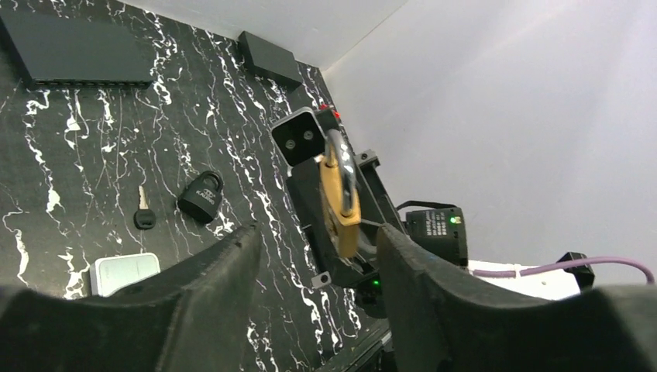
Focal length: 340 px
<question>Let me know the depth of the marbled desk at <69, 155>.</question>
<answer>Estimated at 41.8 cm.</answer>
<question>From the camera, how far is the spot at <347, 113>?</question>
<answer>Approximately 100.9 cm.</answer>
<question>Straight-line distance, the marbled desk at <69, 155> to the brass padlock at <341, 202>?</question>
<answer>Close to 43.6 cm.</answer>
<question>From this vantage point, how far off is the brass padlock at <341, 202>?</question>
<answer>13.3 cm, roughly.</answer>
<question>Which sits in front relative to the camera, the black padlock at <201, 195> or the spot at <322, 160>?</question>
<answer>The spot at <322, 160>, I think.</answer>
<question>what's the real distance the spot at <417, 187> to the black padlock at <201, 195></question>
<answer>Around 58.0 cm.</answer>
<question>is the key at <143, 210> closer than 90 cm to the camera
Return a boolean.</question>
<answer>true</answer>
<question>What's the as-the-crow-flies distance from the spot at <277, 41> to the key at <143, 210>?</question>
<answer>Looks like 57.8 cm.</answer>
